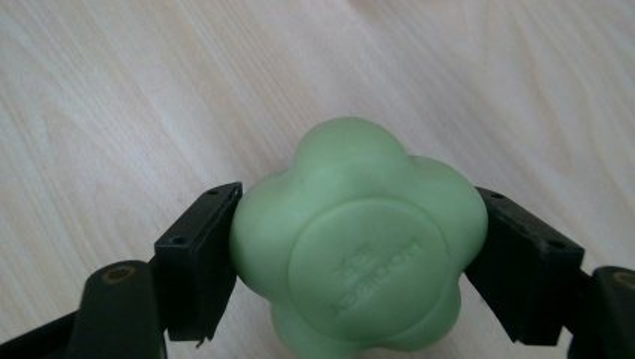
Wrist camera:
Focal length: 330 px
Input: Give the depth of the green soap at [360, 240] relative to the camera. Measure in centimetres.
Output: approx. 6 cm
Input: For point [403, 332] and point [629, 111], which is farther from the camera?
Output: point [629, 111]
Input: Point [337, 39] vs point [348, 322], which is nearer the lens?
Output: point [348, 322]
Input: If I drew a straight line from the green soap at [360, 240] to point [337, 39], how long would it be in centimetres?
Output: approx. 11 cm
Input: Let me know the depth of point [361, 287]. Measure in centimetres.
Output: approx. 7 cm
Input: From this vantage point, how far off is point [153, 190] in centimetres?
Output: approx. 14 cm
